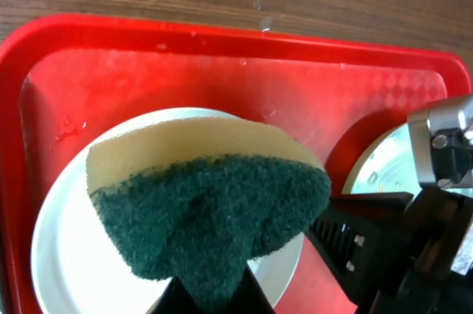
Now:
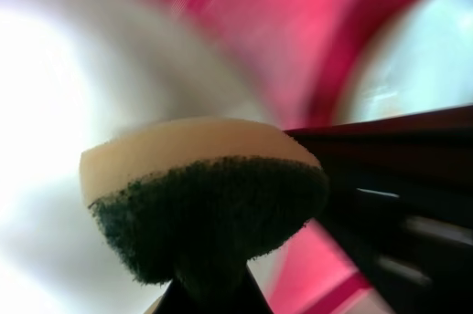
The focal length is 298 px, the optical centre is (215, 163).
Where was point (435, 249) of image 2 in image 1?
[365, 265]
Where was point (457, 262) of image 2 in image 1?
[374, 272]
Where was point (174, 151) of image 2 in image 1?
moved
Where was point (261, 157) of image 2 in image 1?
moved
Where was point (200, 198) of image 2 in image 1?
moved
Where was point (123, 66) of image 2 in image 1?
hidden
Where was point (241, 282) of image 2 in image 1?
on the gripper
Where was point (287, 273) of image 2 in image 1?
[305, 307]
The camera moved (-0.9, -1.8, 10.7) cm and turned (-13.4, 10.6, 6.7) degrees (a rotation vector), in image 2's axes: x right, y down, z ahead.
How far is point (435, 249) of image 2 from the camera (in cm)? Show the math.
Match in image 1: (365, 265)
Lens distortion: small
Without the rotation = (365, 265) rotated by (13.4, -10.6, -6.7) degrees = (302, 174)
Shift in x = 302 − 435 = -133 px
Pixels from centre = 302 − 215 = 87 px
Depth = (focal length × move right − pixels from centre × move ahead) / shift = (298 × (-0.9) − 87 × 10.7) / (-133) = (-268.2 − 930.9) / (-133) = -1199.1 / (-133) = 9.0 cm
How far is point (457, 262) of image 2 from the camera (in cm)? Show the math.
Match in image 1: (374, 272)
Lens distortion: small
Without the rotation = (374, 272) rotated by (13.4, -10.6, -6.7) degrees = (310, 179)
Shift in x = 310 − 457 = -147 px
Pixels from centre = 310 − 215 = 95 px
Depth = (focal length × move right − pixels from centre × move ahead) / shift = (298 × (-0.9) − 95 × 10.7) / (-147) = (-268.2 − 1016.5) / (-147) = -1284.7 / (-147) = 8.7 cm
